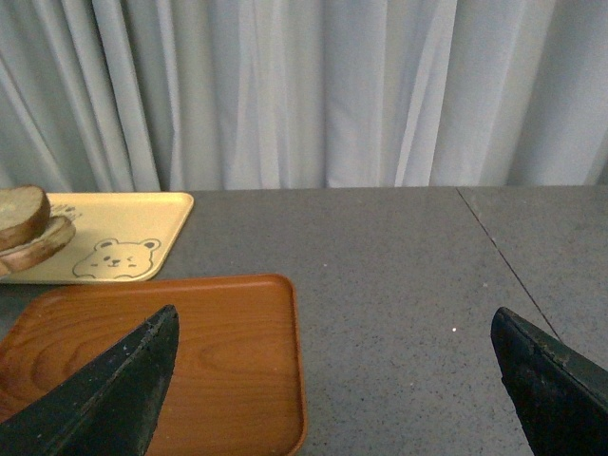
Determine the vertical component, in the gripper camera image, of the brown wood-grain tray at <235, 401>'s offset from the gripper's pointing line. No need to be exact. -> down by 23 cm
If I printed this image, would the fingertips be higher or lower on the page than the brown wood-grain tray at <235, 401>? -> higher
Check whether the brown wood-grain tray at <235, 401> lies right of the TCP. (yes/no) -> no
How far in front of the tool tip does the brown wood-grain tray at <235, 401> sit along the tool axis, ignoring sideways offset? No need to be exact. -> 14 cm
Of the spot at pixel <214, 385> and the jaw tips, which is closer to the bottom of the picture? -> the spot at pixel <214, 385>
